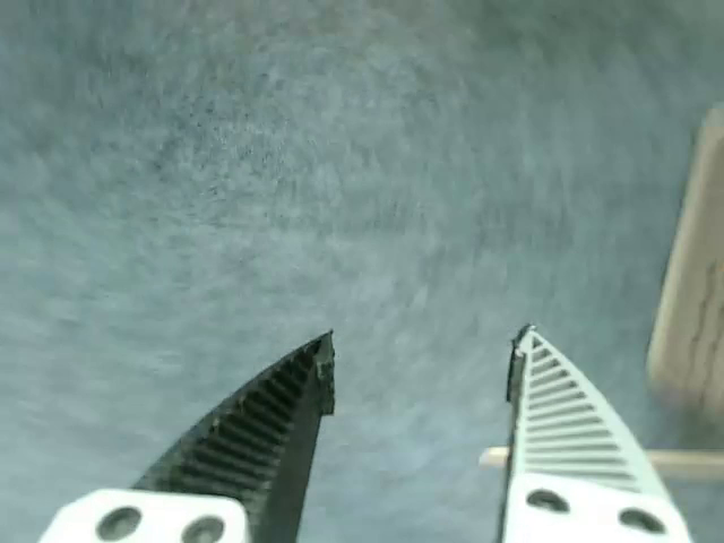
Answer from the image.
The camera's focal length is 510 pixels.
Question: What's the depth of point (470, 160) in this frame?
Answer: 25.4 cm

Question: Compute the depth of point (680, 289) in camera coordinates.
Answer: 24.5 cm

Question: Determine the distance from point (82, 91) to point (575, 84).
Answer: 25.6 cm

